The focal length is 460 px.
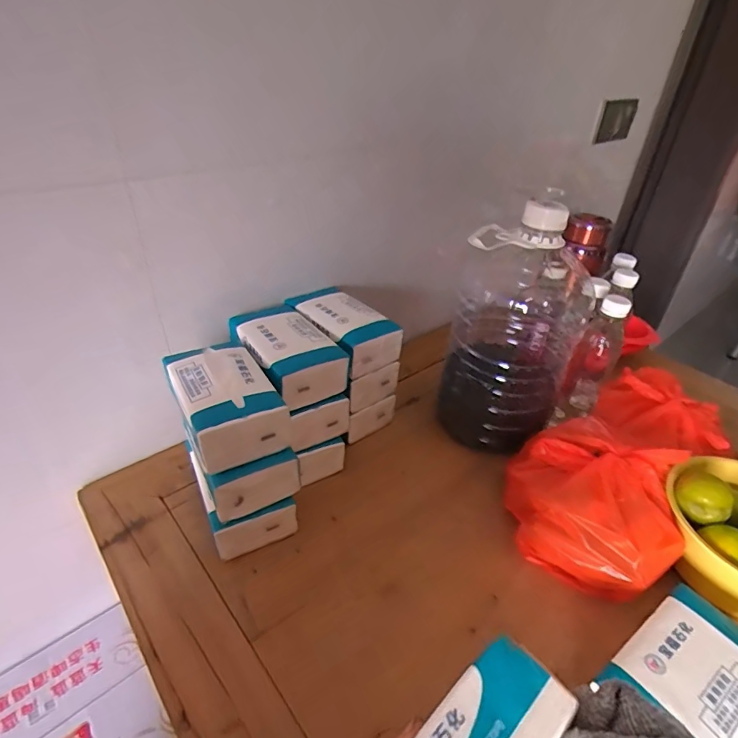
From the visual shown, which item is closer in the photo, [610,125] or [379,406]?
[379,406]

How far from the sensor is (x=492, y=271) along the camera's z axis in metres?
0.637

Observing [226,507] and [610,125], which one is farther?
[610,125]

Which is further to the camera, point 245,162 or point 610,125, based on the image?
point 610,125

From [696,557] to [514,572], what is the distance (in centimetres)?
18.4

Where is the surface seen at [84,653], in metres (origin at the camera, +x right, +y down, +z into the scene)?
(-0.404, 0.404, 0.649)

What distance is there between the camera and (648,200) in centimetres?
204.1

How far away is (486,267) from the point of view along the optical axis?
63.0cm

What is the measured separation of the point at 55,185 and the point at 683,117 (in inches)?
86.83

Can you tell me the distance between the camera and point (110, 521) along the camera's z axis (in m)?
0.543

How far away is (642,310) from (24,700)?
260.5cm

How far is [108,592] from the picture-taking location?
2.227ft

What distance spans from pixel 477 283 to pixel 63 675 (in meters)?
0.790

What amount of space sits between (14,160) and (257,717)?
515mm

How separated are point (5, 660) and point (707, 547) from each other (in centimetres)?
88.7

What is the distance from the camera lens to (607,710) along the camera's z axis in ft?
0.804

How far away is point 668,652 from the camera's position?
0.392 metres

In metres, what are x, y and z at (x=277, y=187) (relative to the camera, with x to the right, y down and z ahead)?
(-0.123, -0.244, 0.614)

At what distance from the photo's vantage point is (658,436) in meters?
0.616

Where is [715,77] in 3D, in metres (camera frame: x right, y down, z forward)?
(1.288, -1.084, 1.696)

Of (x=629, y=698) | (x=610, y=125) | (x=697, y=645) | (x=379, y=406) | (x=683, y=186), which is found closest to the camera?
(x=629, y=698)

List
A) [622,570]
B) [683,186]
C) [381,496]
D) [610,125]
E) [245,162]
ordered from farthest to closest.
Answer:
[683,186], [610,125], [381,496], [245,162], [622,570]

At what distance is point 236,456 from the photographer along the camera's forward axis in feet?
1.486
